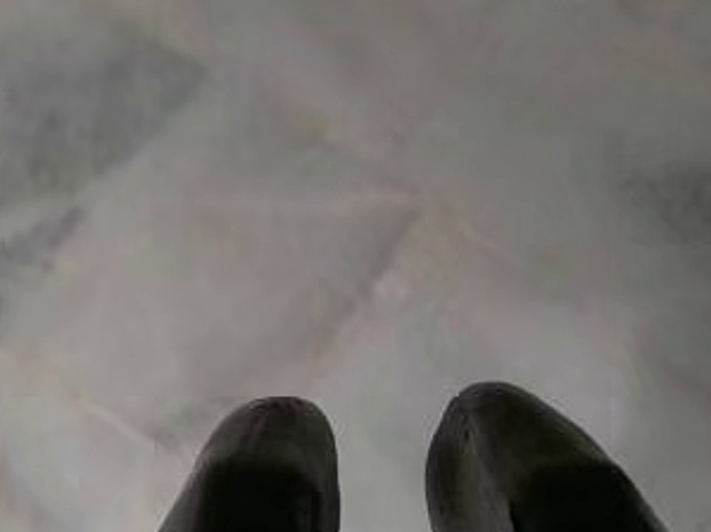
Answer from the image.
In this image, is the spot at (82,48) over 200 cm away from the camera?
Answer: No.
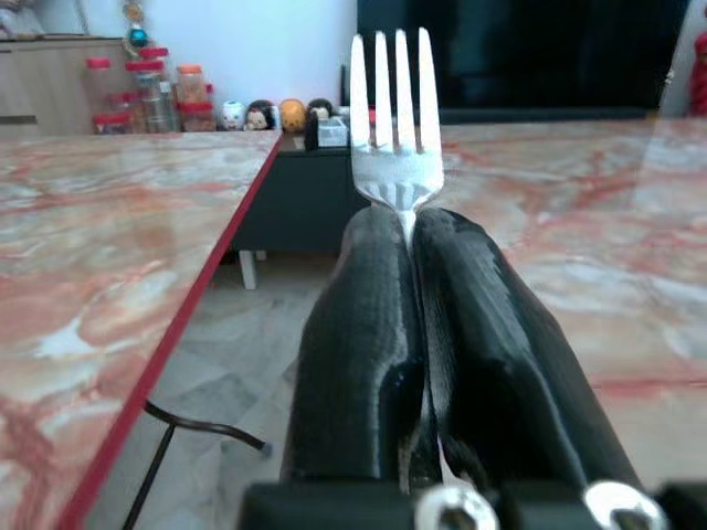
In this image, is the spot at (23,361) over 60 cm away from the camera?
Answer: No.
